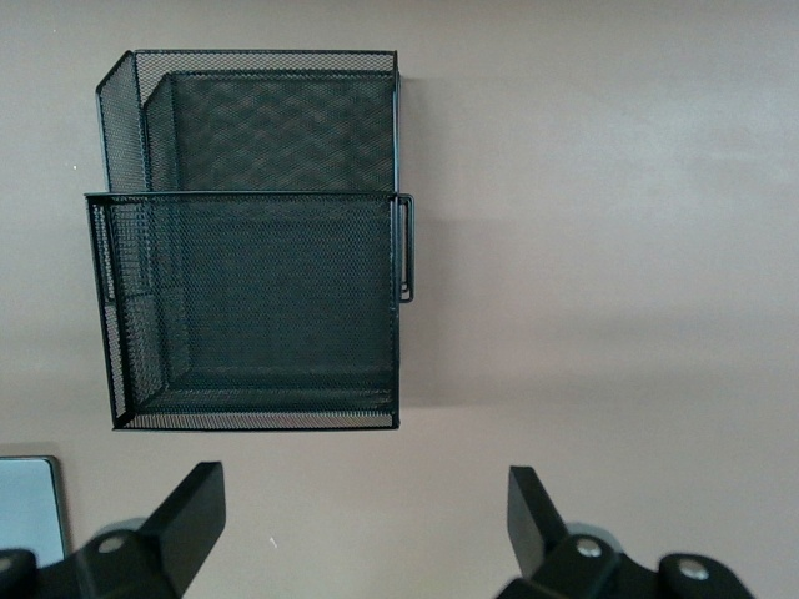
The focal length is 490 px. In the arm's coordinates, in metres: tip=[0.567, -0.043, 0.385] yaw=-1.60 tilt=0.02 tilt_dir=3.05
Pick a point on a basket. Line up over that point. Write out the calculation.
Basket: at (251, 224)
Going straight down, the gripper lands at: (387, 328)
Error right in the picture ≈ -0.149 m
Error up in the picture ≈ 0.096 m
Picture right, in the arm's axes = (cos(yaw), sin(yaw)) = (cos(-1.60), sin(-1.60)) = (-0.029, -1.000)
Picture up, in the arm's axes = (-sin(yaw), cos(yaw)) = (1.000, -0.029)
Move = error right × picture right + error up × picture up = -0.149 × (-0.029, -1.000) + 0.096 × (1.000, -0.029) = (0.100, 0.146) m
Goal = tip + move = (0.567, -0.043) + (0.100, 0.146) = (0.667, 0.103) m
Length of the move = √(0.100² + 0.146²) = 0.177 m
Lined up already (within 0.02 m)? 0.177 ≥ 0.02, so no
